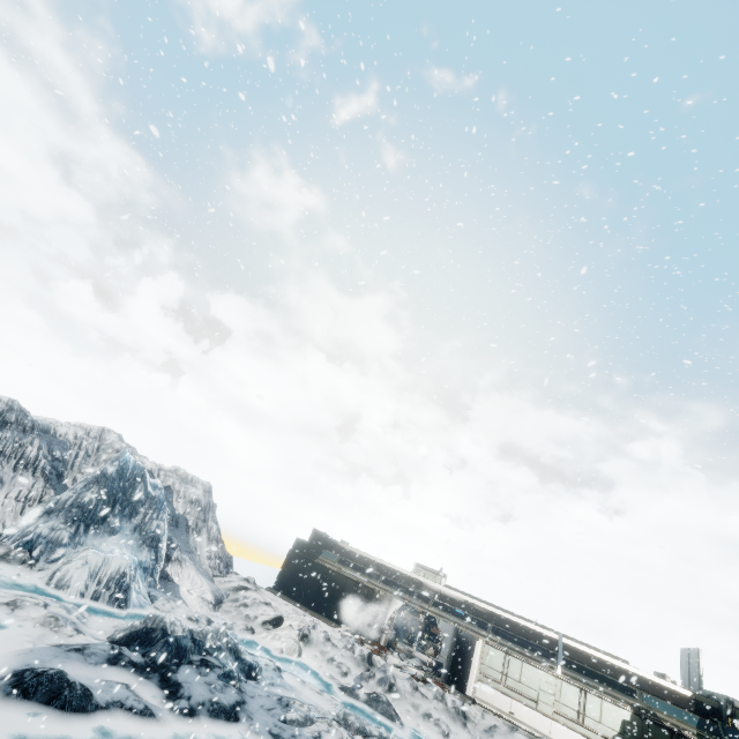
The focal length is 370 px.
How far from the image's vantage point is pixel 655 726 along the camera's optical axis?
16969 millimetres

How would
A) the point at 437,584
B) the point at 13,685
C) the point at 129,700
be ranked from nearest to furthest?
1. the point at 13,685
2. the point at 129,700
3. the point at 437,584

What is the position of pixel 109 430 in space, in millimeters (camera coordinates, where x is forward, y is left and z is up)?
(24547, 17298, -4027)

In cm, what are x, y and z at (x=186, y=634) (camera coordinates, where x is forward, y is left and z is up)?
(1179, 584, -845)

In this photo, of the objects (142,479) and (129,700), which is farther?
(142,479)

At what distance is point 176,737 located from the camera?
28.8ft

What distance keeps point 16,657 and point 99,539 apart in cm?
970

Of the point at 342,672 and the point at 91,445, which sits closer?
the point at 342,672

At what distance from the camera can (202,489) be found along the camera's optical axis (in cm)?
2652

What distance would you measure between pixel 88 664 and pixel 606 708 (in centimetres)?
2220

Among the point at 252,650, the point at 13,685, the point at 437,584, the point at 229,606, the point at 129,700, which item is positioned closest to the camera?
the point at 13,685

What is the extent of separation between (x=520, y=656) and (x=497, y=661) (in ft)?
4.22

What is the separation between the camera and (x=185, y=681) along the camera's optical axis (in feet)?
34.3

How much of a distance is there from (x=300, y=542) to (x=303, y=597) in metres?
4.06

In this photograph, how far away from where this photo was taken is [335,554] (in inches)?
1078

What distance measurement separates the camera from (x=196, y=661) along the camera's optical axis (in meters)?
11.4

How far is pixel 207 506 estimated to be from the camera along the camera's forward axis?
85.7 feet

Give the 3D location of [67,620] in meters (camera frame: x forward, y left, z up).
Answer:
(11.01, 9.00, -7.48)

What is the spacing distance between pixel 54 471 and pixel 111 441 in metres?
4.39

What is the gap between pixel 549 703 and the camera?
18.5m

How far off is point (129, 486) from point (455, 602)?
70.2 feet

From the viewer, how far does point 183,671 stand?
35.4 ft

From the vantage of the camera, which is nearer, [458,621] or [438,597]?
[458,621]
